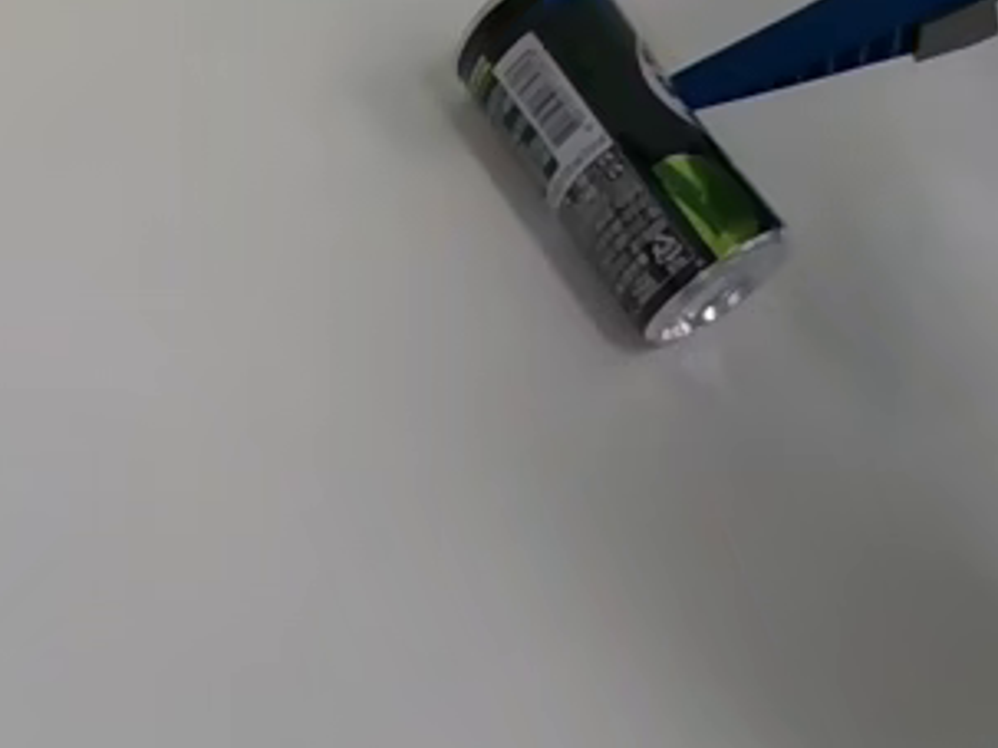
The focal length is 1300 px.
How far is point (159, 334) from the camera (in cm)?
33.4
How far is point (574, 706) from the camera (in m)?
0.333
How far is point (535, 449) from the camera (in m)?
0.363
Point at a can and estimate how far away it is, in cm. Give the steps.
Pixel: (657, 212)
Edge pixels: (547, 204), (681, 103)
Apparent size = √((681 - 547)² + (204 - 103)²) = 168 px
True size ≈ 5.0 cm
Distance = focal length × true size / apparent size = 1300 × 5.0 / 168 = 38.7 cm
